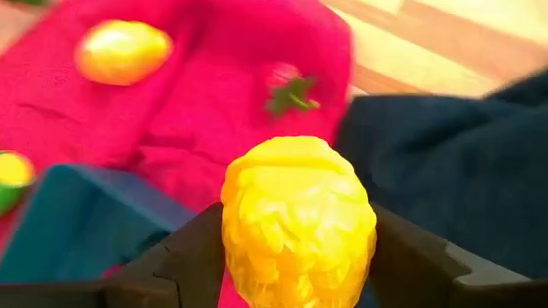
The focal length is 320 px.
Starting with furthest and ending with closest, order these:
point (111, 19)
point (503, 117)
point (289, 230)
1. point (111, 19)
2. point (503, 117)
3. point (289, 230)

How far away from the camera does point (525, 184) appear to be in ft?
0.693

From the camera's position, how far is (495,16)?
219mm

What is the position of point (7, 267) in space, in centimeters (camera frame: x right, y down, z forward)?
(-17.7, 7.6, 20.6)

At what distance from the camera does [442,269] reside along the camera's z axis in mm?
63

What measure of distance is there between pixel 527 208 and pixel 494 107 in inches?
2.75

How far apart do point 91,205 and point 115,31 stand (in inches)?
5.31

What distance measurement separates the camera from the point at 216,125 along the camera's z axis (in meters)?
0.244

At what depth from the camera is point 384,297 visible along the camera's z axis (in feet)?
0.287

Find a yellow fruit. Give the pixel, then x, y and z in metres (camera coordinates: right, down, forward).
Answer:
[297,227], at (0.006, 0.018, 0.079)

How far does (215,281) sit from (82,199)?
0.199 meters

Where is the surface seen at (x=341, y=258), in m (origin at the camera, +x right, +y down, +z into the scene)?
(0.017, 0.026, 0.080)

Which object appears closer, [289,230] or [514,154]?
[289,230]

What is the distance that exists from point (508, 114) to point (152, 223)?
0.862ft

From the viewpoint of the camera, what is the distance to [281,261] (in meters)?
0.080

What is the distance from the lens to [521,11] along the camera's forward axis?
21.7 cm

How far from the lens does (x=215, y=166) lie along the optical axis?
0.243 metres
